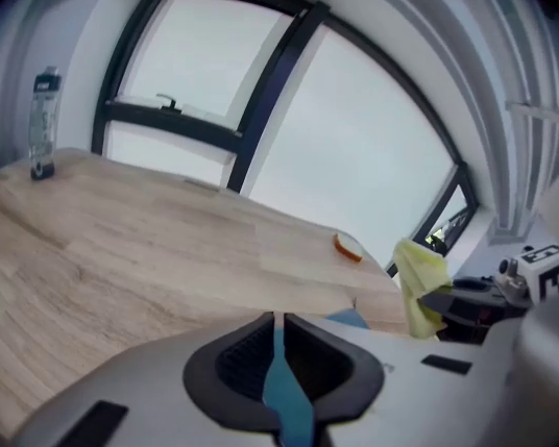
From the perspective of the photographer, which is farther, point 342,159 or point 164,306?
point 342,159

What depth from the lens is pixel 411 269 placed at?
150 millimetres

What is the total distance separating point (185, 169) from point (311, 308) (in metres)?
0.917

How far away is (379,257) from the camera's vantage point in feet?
4.427

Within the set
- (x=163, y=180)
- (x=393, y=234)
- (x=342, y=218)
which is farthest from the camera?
(x=393, y=234)

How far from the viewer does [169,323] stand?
122 millimetres

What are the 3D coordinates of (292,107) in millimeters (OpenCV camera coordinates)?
(71, -622, 748)

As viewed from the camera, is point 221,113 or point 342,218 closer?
point 221,113

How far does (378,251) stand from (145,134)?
1.916m

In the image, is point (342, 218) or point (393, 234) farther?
point (393, 234)

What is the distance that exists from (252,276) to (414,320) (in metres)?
0.234

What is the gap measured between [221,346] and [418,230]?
180.0 cm

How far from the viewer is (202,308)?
0.155 meters

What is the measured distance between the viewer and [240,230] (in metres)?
0.340

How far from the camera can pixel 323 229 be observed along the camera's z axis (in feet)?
2.005

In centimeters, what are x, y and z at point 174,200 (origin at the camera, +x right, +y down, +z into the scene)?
(-24.6, -5.8, 33.1)

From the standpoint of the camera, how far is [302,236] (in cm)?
46.3

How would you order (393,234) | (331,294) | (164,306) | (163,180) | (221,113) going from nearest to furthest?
(164,306) < (331,294) < (163,180) < (221,113) < (393,234)

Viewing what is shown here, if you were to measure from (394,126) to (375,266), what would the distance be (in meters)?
0.955

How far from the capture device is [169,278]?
0.167m

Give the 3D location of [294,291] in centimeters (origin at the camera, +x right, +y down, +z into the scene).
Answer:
(2.5, 11.2, 24.4)

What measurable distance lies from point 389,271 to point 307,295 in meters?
1.618

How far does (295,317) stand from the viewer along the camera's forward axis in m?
0.097
